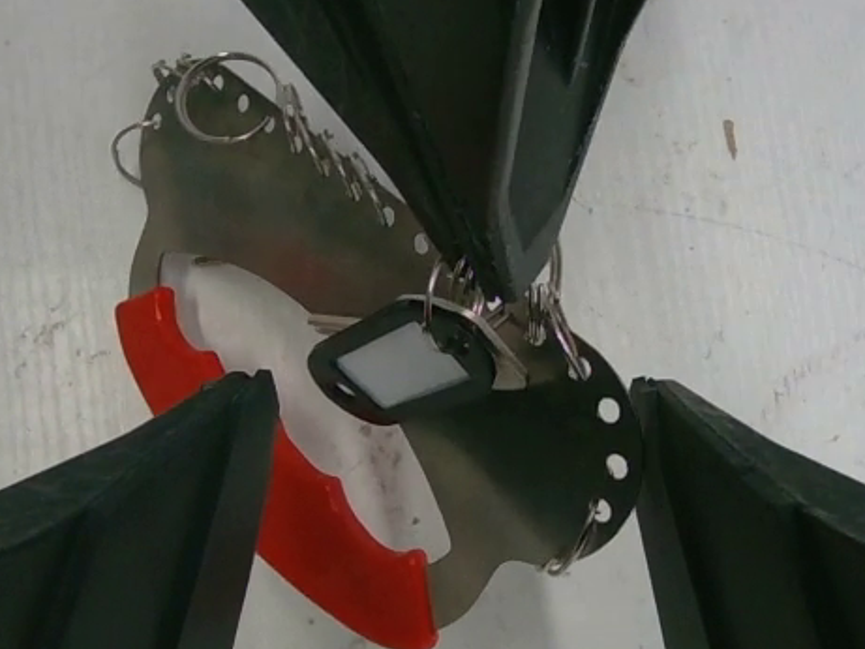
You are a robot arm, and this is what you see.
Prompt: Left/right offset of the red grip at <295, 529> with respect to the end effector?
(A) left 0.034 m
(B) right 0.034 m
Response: A

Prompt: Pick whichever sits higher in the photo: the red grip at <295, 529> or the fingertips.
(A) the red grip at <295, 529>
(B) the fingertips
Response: B

